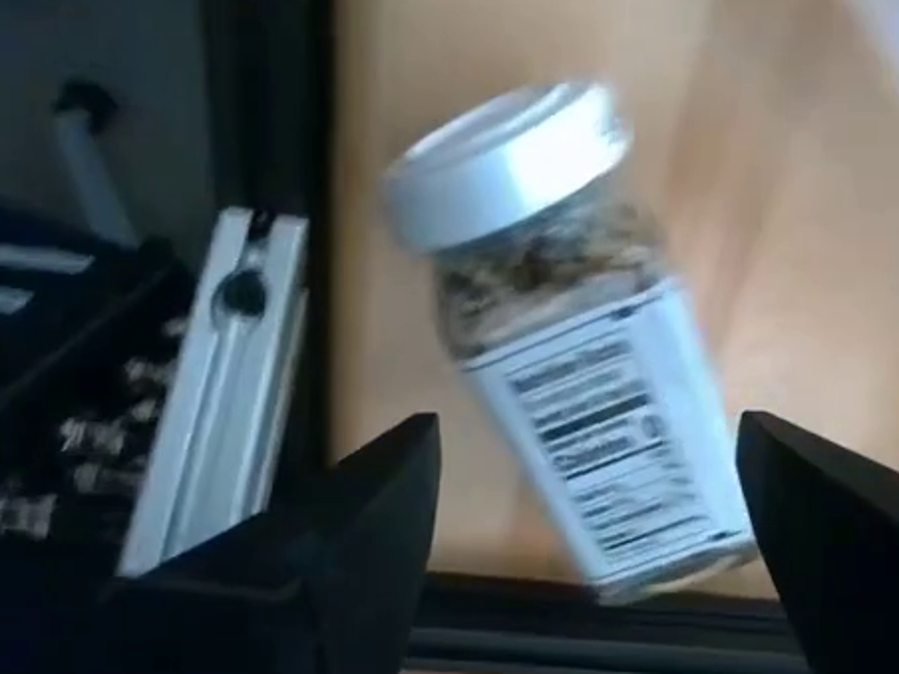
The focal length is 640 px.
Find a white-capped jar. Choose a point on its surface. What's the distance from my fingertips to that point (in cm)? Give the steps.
Where the fingertips would meet: pixel (595, 436), depth ~ 10.9 cm
White-capped jar: pixel (567, 331), depth ~ 10.8 cm
Ahead = object depth - fingertip depth = 10.8 - 10.9 = -0.1 cm
Right of the fingertips ~ -0.5 cm
Down from the fingertips ~ -1.8 cm
Straight-line distance = sqrt(ahead**2 + right**2 + down**2) = sqrt((-0.1)**2 + (-0.5)**2 + (-1.8)**2) = 1.9 cm
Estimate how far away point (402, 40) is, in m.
0.13
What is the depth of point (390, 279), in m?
0.15
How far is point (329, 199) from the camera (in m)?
0.15
